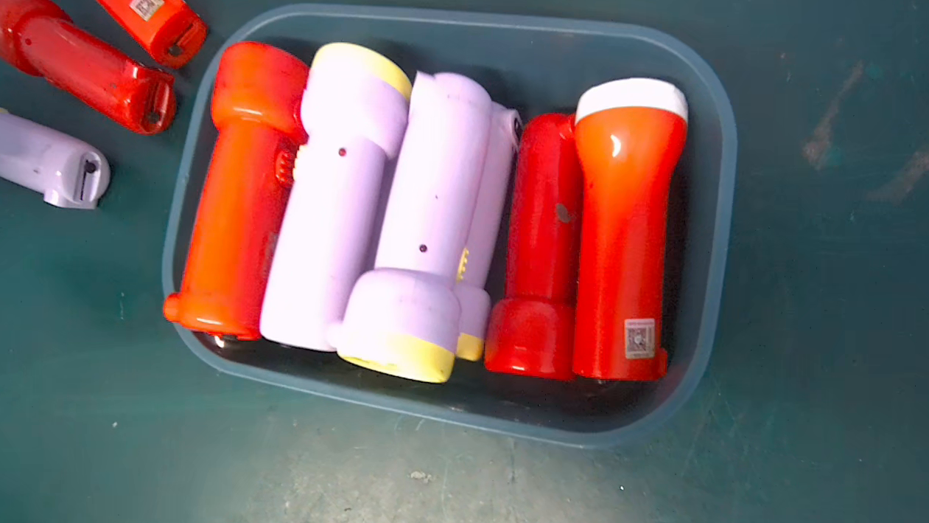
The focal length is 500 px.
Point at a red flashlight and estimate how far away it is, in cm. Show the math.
Position in the image: (22, 26)
Edges: (55, 85), (86, 33)
Apparent size = sqrt((86 - 55)^2 + (85 - 33)^2) = 61 px
Physical size: about 3.4 cm
Depth = focal length * physical size / apparent size = 500 * 3.4 / 61 = 27.9 cm
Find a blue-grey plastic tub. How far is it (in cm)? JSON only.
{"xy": [533, 60], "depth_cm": 22.9}
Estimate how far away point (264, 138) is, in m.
0.223
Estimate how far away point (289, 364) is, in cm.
22.3
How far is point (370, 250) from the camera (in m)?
0.220
